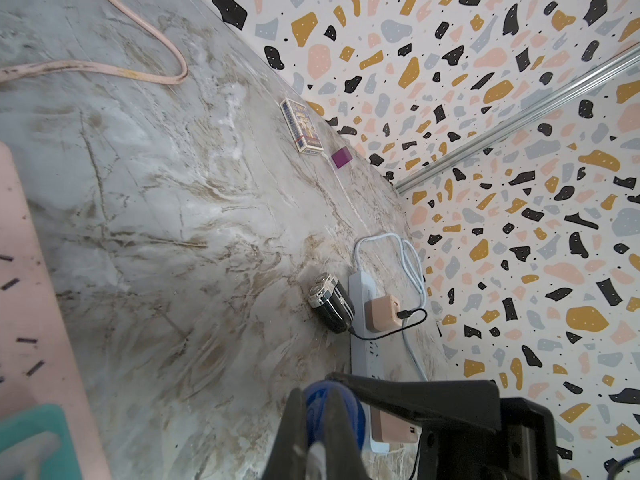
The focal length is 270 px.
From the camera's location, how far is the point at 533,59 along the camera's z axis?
0.623 m

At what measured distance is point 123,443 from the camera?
0.162 meters

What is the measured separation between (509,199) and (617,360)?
0.397 meters

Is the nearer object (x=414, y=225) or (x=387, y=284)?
(x=387, y=284)

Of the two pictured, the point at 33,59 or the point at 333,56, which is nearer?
the point at 33,59

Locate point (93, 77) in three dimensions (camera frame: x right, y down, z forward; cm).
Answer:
(-19.5, -13.0, 23.2)

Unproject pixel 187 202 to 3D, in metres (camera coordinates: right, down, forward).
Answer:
(-0.129, -0.033, 0.260)

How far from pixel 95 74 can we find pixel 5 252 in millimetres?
176

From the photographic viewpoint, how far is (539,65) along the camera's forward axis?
0.638 meters

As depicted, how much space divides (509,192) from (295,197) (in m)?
0.653

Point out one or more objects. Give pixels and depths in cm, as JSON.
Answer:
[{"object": "teal adapter", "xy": [20, 440], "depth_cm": 10.7}]

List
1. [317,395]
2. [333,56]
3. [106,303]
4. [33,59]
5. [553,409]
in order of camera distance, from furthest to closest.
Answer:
[553,409]
[333,56]
[33,59]
[106,303]
[317,395]

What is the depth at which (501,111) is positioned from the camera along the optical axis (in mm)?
734

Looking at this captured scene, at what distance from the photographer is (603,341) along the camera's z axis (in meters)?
0.575

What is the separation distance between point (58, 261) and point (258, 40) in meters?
0.486

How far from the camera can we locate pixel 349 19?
0.498 m

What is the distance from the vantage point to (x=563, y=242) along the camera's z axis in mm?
656

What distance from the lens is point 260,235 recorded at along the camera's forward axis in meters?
0.323
